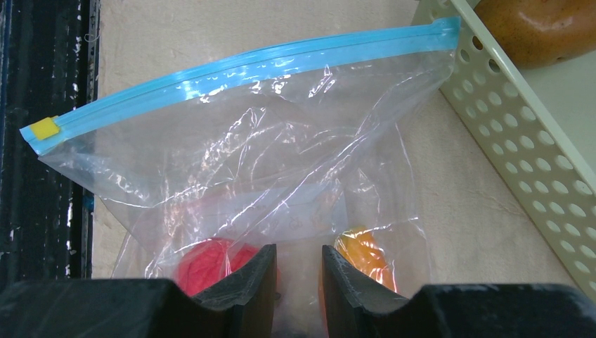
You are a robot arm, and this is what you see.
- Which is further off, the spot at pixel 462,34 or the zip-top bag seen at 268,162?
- The zip-top bag seen at 268,162 is further.
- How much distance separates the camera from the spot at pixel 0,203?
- The camera is 24.0 centimetres from the spot at pixel 0,203.
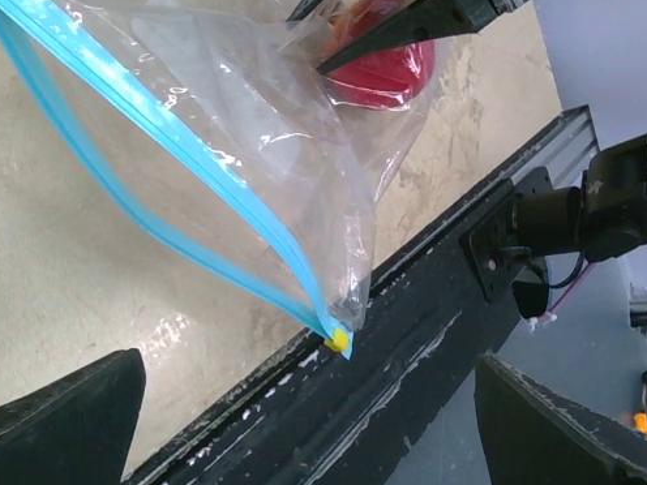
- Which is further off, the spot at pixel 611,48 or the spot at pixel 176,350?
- The spot at pixel 611,48 is further.
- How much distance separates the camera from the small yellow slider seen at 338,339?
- The camera is 31.7 centimetres from the small yellow slider seen at 338,339.
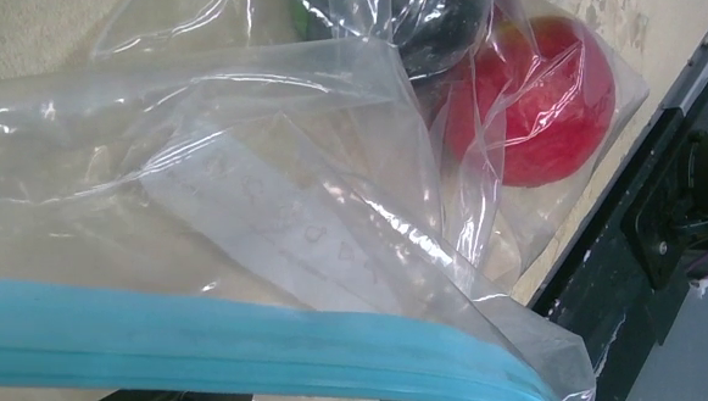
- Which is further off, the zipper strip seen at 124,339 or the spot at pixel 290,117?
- The spot at pixel 290,117 is further.
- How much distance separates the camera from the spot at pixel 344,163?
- The camera is 22.1 centimetres from the spot at pixel 344,163.
